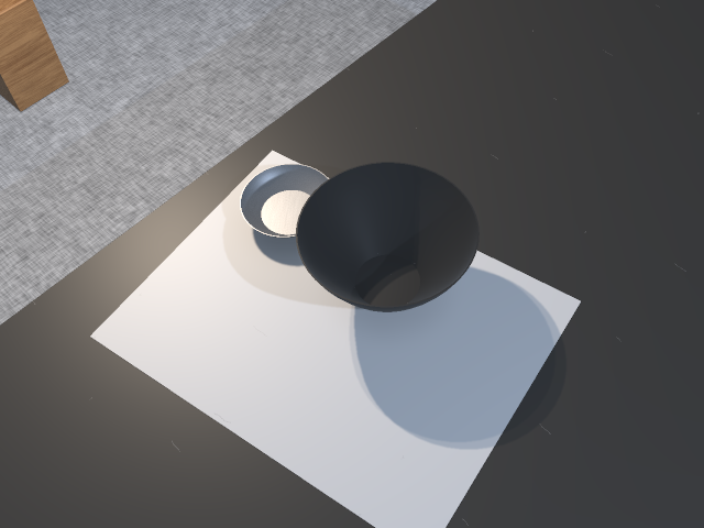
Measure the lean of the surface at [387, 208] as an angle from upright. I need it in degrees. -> 32 degrees
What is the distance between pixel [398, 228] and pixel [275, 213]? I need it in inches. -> 6.2in
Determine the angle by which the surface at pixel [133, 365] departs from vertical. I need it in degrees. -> 88 degrees
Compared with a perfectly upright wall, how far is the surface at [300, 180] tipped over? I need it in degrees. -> 45 degrees
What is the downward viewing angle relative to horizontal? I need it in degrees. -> 55 degrees
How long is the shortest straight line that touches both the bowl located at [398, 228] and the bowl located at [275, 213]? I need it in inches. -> 1.5in
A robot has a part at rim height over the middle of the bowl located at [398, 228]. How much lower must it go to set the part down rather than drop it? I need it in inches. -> 3.7in
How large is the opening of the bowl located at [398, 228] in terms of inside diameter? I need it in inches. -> 7.2in
